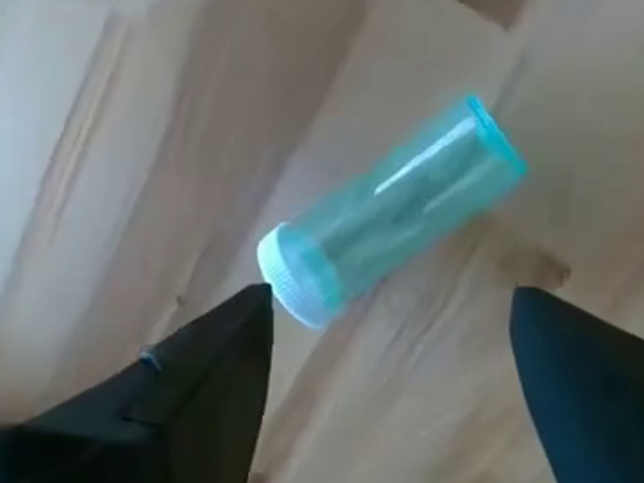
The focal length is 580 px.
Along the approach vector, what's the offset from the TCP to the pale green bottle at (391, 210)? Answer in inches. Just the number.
1.1
